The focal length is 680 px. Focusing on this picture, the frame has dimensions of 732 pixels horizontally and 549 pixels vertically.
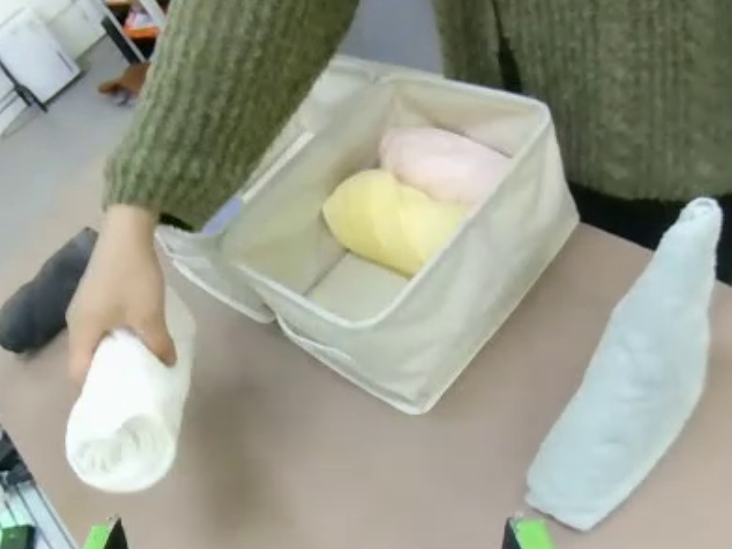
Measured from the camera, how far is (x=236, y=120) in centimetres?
51.8

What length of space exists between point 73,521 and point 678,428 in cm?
62.2

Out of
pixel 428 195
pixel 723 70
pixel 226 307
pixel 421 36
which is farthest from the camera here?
pixel 421 36

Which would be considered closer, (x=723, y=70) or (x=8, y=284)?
(x=723, y=70)

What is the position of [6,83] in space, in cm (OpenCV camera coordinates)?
(-232.0, -133.0, 393.1)

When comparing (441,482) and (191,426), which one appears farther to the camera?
(191,426)

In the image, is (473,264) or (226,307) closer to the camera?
(473,264)

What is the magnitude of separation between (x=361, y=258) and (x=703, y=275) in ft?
1.352

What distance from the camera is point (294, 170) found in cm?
68.2

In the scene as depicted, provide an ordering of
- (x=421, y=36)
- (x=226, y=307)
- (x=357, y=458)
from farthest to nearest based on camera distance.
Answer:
(x=421, y=36) → (x=226, y=307) → (x=357, y=458)

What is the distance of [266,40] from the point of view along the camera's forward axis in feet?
1.663

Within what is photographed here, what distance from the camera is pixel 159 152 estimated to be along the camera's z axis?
50.8 cm

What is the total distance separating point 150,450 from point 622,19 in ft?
1.713

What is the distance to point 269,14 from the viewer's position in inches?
19.77

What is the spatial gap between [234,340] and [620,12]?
526mm

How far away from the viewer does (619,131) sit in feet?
2.010

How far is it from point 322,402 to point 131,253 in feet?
0.820

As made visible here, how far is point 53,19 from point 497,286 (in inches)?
172.56

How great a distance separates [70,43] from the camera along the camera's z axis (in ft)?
13.536

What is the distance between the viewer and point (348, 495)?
58.2 centimetres

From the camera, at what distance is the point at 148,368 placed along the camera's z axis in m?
0.503

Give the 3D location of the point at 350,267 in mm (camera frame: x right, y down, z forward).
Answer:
(-17, -7, 754)

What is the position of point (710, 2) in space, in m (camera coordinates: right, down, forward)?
(0.278, -0.224, 0.469)
